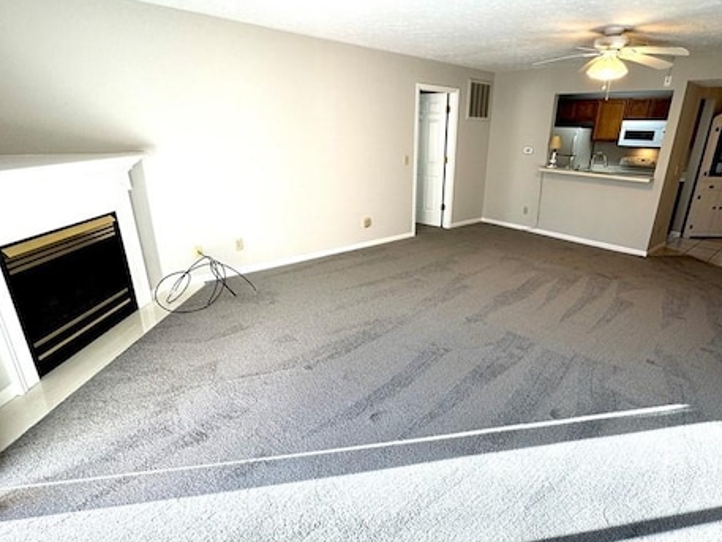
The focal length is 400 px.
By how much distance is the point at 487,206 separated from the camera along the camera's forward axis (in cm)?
668

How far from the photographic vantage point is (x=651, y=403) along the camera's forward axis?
2.24 m

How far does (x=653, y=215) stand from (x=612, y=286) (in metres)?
1.58

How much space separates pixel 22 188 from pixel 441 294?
10.2 ft

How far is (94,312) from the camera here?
10.4 feet

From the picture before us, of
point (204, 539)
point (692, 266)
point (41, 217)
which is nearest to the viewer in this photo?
point (204, 539)

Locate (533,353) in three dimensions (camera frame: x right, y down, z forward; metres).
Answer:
(1.29, 0.61, 2.83)

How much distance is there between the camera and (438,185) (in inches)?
244

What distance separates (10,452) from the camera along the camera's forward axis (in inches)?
84.7

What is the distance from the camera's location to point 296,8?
3.21 meters

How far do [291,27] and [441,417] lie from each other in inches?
145

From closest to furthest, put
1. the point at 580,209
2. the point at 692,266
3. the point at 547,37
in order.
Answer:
the point at 547,37 → the point at 692,266 → the point at 580,209

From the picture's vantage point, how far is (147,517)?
5.82 ft

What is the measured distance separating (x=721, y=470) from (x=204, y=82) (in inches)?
178

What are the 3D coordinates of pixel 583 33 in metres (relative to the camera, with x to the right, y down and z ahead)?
(2.02, -2.13, 3.40)

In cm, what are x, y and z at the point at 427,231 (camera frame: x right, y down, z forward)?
(108, -61, 615)

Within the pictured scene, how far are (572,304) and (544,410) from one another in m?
1.72

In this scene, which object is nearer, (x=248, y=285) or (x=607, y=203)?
(x=248, y=285)

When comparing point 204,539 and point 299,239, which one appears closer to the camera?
point 204,539

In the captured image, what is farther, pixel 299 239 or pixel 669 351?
pixel 299 239

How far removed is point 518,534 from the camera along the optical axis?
1.56m

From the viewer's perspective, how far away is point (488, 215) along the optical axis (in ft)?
22.0

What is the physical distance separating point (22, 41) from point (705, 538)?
4635mm
